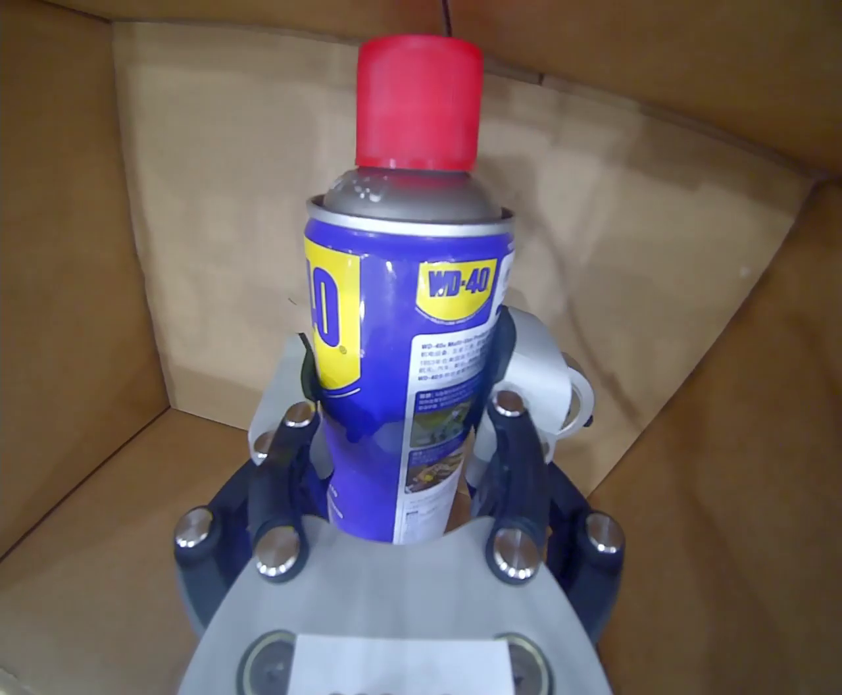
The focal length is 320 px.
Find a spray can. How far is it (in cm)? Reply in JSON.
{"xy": [410, 252], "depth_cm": 6.7}
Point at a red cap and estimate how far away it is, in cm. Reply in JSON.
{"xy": [419, 87], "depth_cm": 6.3}
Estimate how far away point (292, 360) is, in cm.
10.1
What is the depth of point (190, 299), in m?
0.169
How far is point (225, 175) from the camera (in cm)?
13.4
